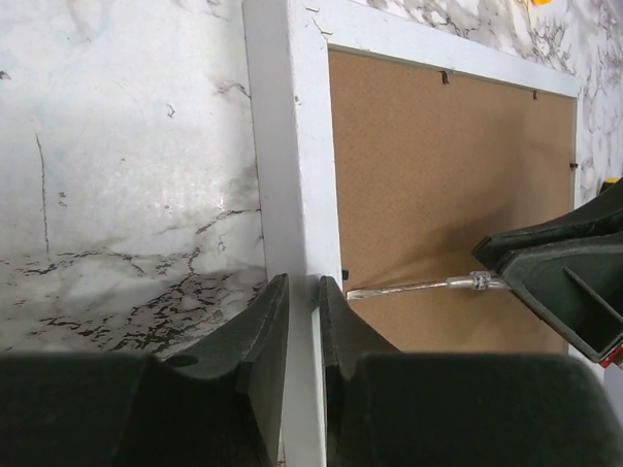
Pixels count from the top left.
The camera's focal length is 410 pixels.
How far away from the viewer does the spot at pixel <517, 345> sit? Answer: The estimated depth of the spot at pixel <517, 345> from the camera is 0.313 metres.
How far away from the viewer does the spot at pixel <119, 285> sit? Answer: The estimated depth of the spot at pixel <119, 285> from the camera is 0.128 metres.
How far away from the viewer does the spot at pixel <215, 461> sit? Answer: The estimated depth of the spot at pixel <215, 461> from the camera is 0.062 metres.
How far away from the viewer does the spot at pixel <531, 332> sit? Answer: The estimated depth of the spot at pixel <531, 332> from the camera is 0.334 metres.
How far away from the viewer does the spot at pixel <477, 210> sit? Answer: The estimated depth of the spot at pixel <477, 210> from the camera is 0.246 metres.
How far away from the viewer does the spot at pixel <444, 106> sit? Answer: The estimated depth of the spot at pixel <444, 106> from the camera is 0.208 metres.
